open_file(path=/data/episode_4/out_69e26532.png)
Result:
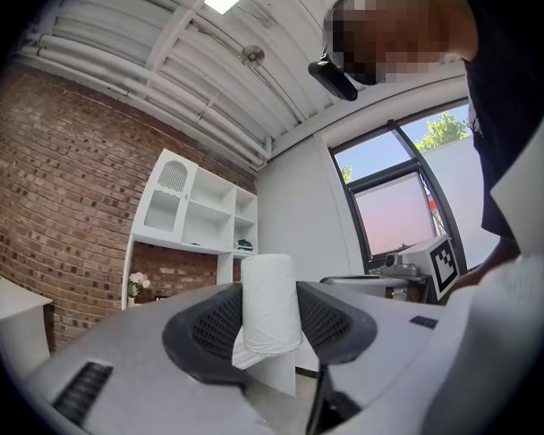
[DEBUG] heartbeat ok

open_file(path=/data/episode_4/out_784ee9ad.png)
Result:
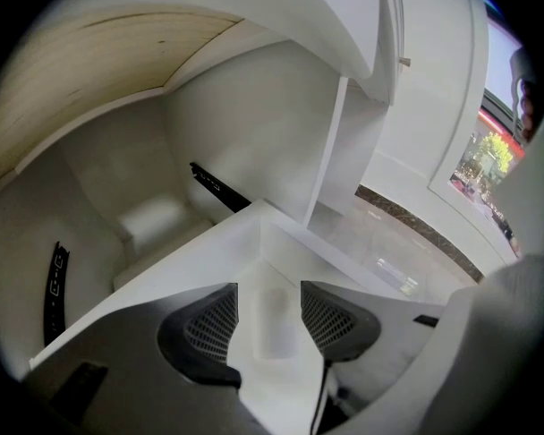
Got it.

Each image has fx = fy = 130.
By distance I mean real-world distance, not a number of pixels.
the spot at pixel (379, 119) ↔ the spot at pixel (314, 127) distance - 51 centimeters
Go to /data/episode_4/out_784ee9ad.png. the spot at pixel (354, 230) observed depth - 62 centimeters
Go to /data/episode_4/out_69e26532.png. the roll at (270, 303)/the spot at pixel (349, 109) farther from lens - the spot at pixel (349, 109)
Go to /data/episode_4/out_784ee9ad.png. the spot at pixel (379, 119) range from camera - 34 centimeters
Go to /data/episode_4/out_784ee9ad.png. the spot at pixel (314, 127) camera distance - 9 centimeters
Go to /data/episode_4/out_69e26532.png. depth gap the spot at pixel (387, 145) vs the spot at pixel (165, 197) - 46 centimeters
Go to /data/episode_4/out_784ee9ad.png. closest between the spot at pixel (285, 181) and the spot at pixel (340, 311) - the spot at pixel (340, 311)
